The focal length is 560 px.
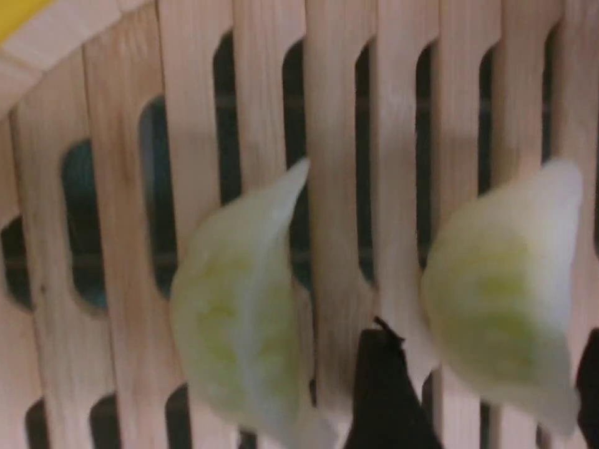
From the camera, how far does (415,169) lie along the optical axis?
0.434 feet

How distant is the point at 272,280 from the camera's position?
0.106 metres

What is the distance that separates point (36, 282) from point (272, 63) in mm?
67

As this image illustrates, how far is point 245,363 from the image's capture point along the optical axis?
105 millimetres

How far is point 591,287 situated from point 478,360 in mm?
42

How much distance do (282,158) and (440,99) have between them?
40 millimetres

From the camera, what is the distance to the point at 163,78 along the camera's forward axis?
112mm

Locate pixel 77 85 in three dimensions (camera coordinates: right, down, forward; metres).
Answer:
(-0.043, -0.027, 0.109)

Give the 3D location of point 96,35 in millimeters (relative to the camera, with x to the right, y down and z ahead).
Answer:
(-40, -37, 109)

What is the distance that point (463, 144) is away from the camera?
0.134 metres

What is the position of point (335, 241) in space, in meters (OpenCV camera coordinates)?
(0.008, 0.004, 0.129)

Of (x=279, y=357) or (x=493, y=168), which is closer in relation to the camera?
(x=279, y=357)

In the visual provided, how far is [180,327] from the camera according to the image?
0.113 meters

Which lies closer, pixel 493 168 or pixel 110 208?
pixel 110 208

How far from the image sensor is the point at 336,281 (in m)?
0.130

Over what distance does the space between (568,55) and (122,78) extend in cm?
10.2

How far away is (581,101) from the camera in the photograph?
0.457ft

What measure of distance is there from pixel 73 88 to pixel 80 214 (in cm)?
2.5

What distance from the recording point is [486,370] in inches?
4.87

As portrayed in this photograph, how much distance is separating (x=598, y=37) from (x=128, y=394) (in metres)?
0.134

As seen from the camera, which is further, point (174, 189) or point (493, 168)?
point (493, 168)
